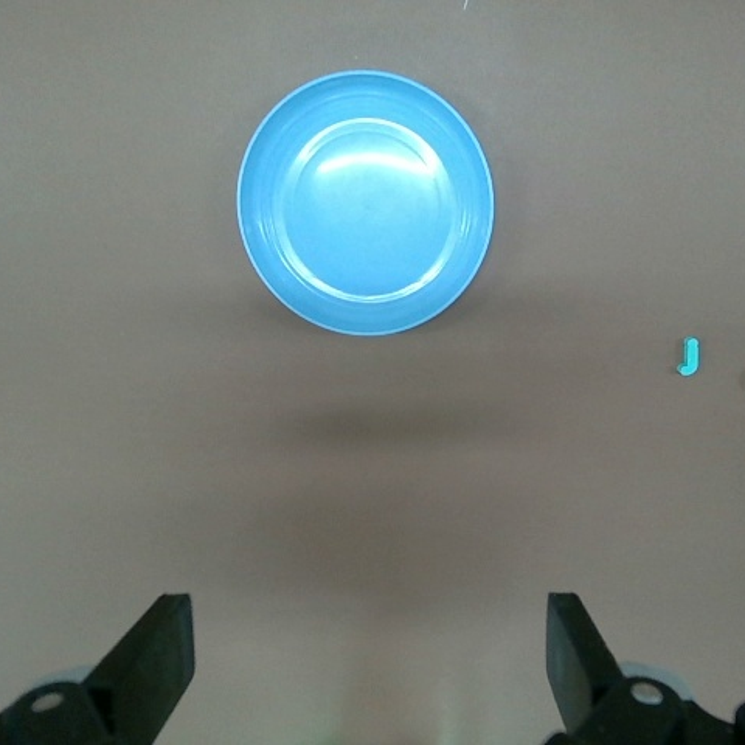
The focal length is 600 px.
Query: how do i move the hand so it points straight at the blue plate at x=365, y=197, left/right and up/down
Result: left: 26 millimetres, up: 179 millimetres
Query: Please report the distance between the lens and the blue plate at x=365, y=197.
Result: around 481 millimetres
